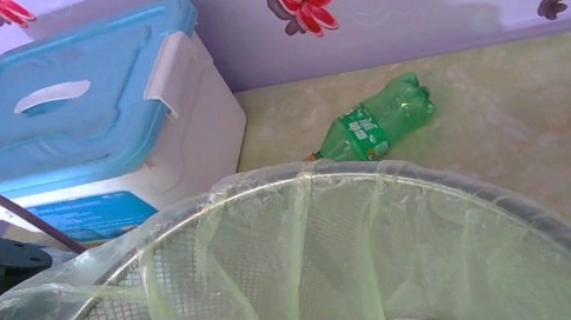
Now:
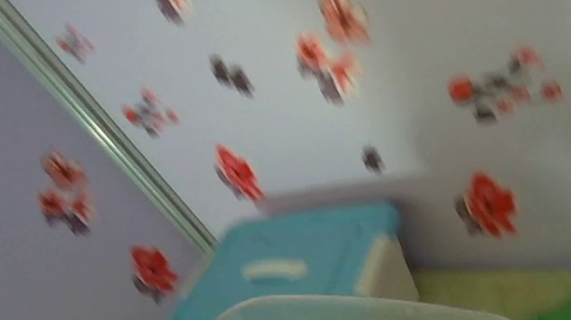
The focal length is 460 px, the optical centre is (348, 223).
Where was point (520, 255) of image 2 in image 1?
[347, 54]
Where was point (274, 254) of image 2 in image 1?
[50, 79]
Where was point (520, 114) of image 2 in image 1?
out of view
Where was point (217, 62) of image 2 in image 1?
out of view
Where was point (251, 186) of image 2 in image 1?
[11, 5]
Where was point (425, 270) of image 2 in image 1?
[251, 91]
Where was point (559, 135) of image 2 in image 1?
out of view
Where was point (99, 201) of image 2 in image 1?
out of view
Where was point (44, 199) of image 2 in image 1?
out of view
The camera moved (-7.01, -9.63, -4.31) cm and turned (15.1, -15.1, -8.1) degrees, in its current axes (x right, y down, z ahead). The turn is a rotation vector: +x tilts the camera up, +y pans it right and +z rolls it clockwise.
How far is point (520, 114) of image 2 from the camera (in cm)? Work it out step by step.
Match in image 1: out of view, so can't triangulate
Depth ≈ 52.6 cm
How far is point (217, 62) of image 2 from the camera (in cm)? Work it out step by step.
Match in image 1: out of view, so can't triangulate
Depth ≈ 64.1 cm
